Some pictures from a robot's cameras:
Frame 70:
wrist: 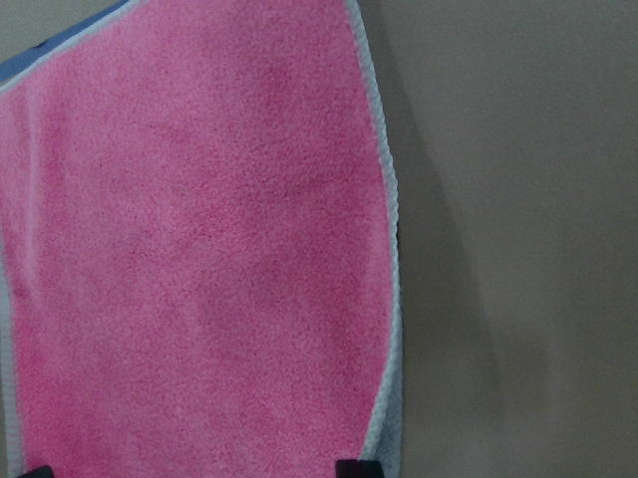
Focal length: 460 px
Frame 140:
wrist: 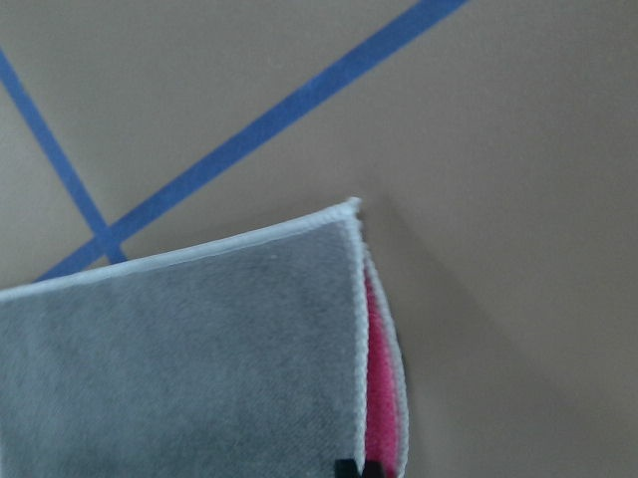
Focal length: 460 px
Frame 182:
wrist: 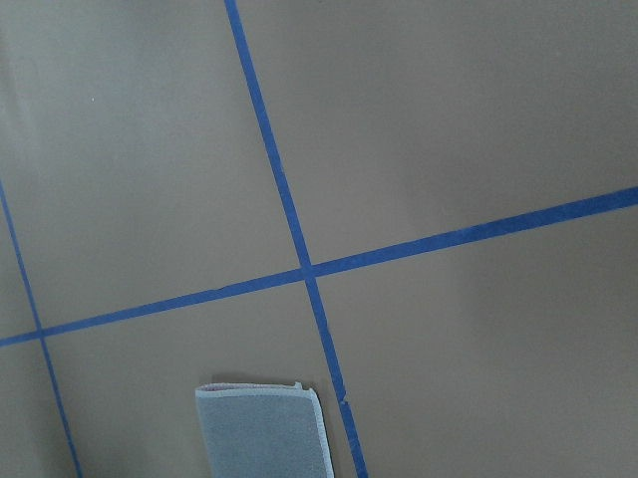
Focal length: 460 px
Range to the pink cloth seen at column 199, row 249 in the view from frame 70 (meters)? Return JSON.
{"answer_m": 0.210}
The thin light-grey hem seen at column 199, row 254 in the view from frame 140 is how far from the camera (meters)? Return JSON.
{"answer_m": 0.206}
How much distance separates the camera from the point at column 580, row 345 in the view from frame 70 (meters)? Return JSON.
{"answer_m": 0.157}
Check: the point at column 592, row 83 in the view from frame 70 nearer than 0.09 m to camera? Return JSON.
{"answer": false}
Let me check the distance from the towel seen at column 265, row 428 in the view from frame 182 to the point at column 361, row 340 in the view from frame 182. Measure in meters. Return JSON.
{"answer_m": 0.129}
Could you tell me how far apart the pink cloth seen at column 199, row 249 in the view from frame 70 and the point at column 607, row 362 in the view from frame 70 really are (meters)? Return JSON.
{"answer_m": 0.165}
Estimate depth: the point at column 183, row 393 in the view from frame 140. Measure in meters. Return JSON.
{"answer_m": 0.214}
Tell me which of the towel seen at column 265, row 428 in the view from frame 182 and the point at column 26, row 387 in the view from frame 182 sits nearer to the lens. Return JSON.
{"answer": "towel seen at column 265, row 428 in the view from frame 182"}
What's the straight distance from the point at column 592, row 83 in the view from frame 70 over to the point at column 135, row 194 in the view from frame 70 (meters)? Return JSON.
{"answer_m": 0.195}
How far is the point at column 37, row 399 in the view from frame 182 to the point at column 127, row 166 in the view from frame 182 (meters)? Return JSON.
{"answer_m": 0.344}
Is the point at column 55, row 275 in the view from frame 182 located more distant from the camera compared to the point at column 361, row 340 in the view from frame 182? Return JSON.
{"answer": true}
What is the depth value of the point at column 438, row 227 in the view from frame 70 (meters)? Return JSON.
{"answer_m": 0.172}
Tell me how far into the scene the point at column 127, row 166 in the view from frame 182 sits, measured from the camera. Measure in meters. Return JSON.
{"answer_m": 0.447}
